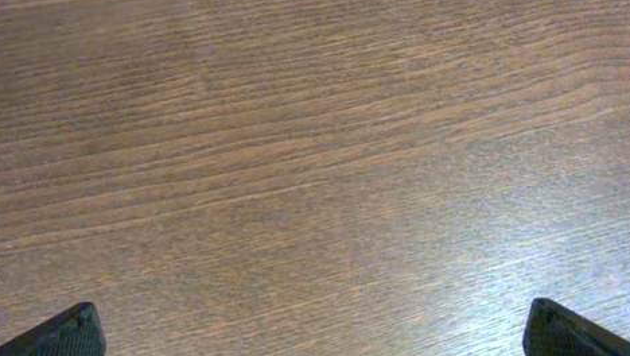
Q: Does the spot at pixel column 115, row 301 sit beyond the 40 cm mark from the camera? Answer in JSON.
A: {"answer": false}
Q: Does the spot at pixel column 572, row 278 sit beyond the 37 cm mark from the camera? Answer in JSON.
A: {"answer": false}
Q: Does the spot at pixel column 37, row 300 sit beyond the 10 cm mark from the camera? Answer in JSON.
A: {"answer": true}
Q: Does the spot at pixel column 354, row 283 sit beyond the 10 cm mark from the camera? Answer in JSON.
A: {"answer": true}
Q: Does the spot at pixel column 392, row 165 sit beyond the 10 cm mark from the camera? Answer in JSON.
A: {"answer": true}
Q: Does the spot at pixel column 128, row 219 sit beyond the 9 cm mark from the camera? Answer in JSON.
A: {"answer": true}
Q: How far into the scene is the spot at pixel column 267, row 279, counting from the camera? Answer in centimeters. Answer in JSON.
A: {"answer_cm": 20.5}
